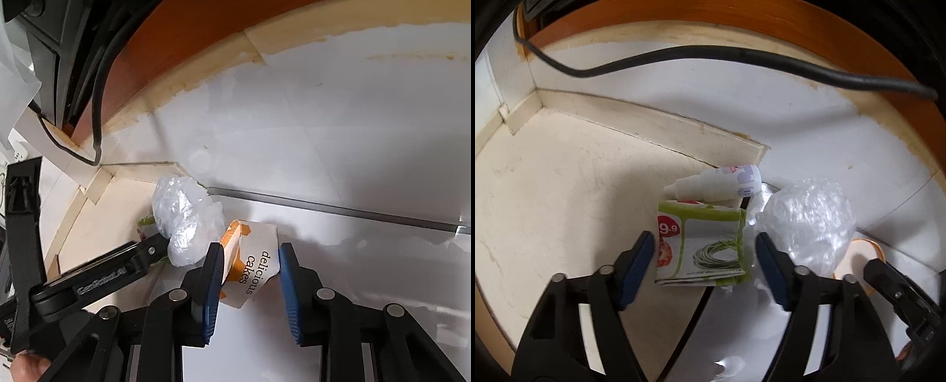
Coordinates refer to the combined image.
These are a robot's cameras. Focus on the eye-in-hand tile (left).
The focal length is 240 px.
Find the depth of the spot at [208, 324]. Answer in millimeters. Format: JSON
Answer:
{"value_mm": 69}
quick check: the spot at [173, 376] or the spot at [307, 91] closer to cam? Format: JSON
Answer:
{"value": "spot at [173, 376]"}
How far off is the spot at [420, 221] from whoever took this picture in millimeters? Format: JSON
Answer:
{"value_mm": 116}
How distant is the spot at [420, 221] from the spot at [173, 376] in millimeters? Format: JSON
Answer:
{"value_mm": 155}
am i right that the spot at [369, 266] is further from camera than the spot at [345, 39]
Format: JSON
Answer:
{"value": true}
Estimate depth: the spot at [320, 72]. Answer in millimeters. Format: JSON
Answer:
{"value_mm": 85}
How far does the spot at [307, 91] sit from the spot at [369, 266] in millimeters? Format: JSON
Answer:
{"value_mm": 108}
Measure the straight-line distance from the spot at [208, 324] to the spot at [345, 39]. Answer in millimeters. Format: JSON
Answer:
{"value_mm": 112}
